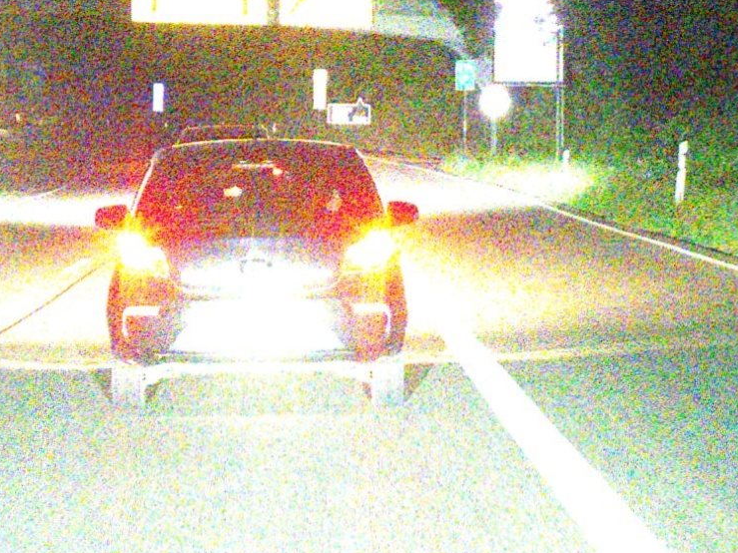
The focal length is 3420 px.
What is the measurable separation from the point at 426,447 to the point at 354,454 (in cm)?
39

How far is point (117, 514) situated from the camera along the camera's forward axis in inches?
540

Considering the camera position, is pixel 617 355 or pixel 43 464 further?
pixel 617 355

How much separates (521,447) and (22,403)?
13.4 feet

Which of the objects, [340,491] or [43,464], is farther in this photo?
[43,464]

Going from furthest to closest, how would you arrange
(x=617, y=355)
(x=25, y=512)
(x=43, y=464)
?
(x=617, y=355), (x=43, y=464), (x=25, y=512)

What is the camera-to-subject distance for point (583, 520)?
1336 centimetres

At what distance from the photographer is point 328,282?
17.2 metres

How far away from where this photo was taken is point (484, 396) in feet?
63.8

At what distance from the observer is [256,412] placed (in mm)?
18455

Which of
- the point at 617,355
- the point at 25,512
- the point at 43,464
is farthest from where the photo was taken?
the point at 617,355

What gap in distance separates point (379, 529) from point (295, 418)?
509 centimetres

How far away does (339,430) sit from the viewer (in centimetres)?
1737

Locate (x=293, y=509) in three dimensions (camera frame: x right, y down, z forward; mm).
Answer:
(-306, 932, 13793)

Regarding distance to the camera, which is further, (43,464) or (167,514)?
(43,464)

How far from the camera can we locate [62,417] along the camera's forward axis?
18422 mm

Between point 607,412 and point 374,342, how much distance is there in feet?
5.43

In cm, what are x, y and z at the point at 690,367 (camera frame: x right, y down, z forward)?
(202, 57, 2157)

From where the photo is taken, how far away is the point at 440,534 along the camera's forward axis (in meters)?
13.0

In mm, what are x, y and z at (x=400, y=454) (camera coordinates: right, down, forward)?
(151, 839, 16240)

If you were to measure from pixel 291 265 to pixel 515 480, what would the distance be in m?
2.78

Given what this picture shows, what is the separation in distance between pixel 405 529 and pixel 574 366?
335 inches

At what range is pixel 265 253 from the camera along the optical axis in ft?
56.7
